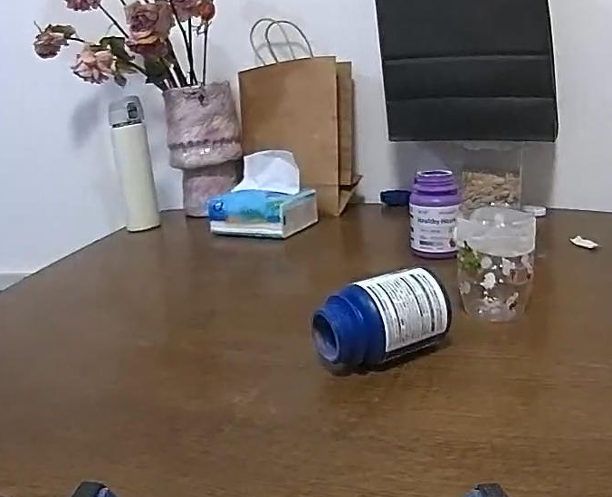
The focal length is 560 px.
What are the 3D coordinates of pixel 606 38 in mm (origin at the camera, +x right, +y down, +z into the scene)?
(491, -367, 782)

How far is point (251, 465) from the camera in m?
0.314

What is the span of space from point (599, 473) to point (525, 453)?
4.8 centimetres

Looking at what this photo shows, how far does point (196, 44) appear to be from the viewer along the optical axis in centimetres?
100.4

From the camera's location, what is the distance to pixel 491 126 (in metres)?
0.767

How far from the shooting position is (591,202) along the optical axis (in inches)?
34.33

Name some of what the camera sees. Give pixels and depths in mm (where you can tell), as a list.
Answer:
- brown table (570, 431): 313 mm
- purple jar (433, 213): 640 mm
- clear floral glass (497, 276)
- white label (393, 318): 395 mm

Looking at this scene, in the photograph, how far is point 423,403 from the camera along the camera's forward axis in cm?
36.5

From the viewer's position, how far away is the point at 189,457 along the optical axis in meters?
0.326

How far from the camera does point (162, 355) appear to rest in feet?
1.539

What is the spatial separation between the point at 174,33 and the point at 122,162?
250 millimetres

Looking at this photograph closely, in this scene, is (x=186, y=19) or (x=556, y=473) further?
(x=186, y=19)

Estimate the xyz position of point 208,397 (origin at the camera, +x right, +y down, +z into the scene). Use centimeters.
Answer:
(-7.2, 10.9, 39.4)

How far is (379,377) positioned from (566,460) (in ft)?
0.513

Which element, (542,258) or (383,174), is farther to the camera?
(383,174)

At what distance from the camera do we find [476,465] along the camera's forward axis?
294 millimetres

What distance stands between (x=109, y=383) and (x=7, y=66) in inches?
43.78
